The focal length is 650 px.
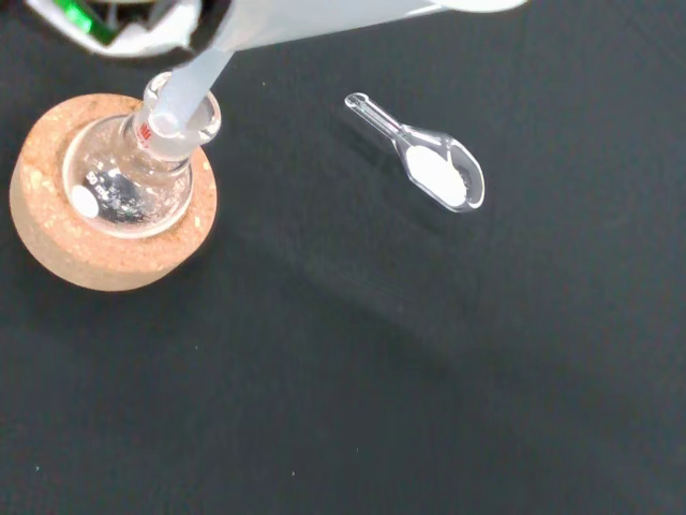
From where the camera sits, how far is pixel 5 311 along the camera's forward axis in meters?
0.26

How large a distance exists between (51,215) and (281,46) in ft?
0.58

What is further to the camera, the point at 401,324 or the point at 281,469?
the point at 401,324

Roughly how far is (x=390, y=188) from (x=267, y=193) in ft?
0.28

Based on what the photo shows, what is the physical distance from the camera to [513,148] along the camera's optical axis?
46.8 cm

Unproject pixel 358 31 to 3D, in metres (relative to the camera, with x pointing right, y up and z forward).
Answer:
(0.008, 0.142, 0.410)

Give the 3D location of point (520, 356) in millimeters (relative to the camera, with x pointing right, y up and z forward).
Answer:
(110, -62, 415)

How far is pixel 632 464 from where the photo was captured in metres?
0.45

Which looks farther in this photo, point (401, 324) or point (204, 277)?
point (401, 324)

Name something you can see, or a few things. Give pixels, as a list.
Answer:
- glass scoop (424, 163)

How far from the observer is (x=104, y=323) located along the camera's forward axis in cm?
27.7

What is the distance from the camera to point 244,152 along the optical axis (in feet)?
1.11

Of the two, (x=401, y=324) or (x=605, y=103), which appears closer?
(x=401, y=324)

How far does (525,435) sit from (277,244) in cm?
19.5

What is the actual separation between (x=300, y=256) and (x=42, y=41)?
0.507 ft

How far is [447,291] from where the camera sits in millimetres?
395

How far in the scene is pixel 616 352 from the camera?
472mm

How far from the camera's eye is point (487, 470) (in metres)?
0.37
